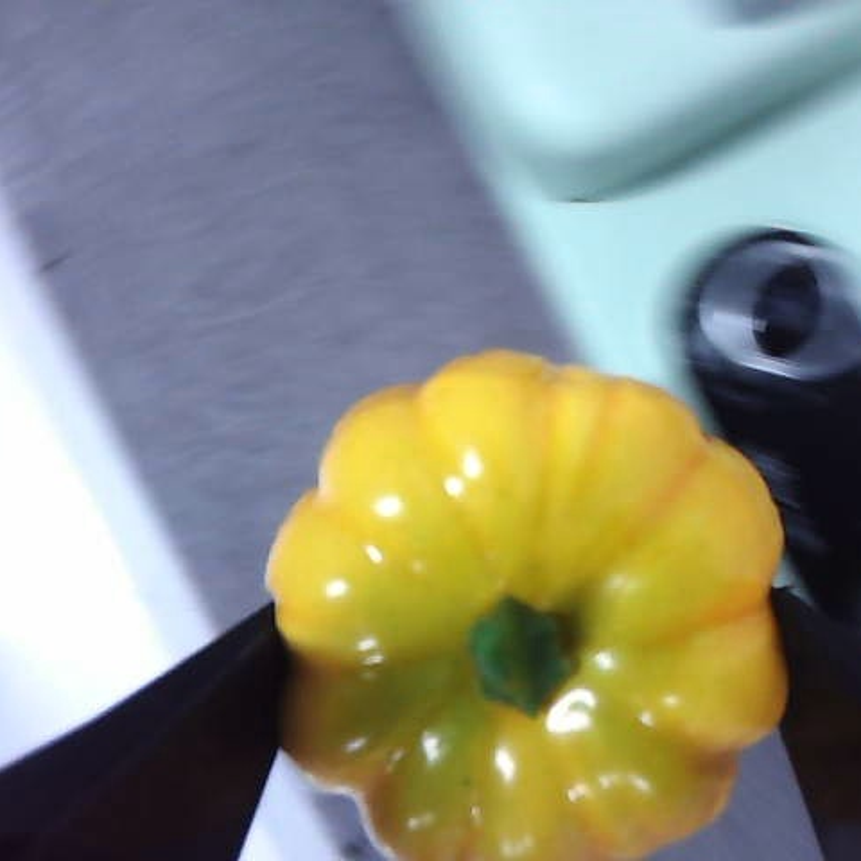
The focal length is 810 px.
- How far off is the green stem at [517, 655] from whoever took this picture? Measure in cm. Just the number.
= 9
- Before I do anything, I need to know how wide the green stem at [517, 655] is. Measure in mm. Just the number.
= 13
